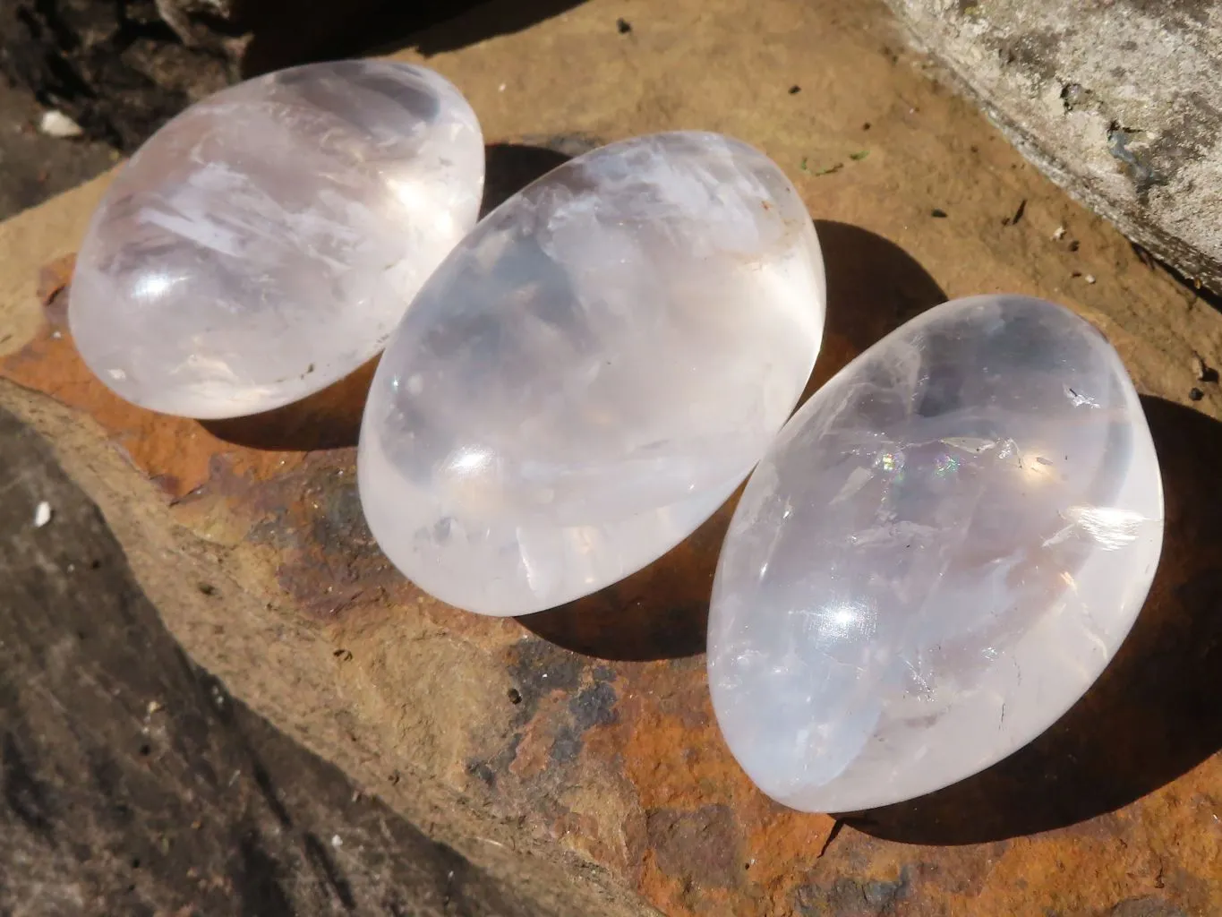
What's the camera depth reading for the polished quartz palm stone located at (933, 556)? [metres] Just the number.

0.149

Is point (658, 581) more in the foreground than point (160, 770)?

yes

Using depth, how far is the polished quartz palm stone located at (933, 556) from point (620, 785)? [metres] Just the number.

0.049

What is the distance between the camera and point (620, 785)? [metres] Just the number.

0.171

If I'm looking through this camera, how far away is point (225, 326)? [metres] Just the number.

0.176

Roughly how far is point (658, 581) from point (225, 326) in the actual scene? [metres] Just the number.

0.062

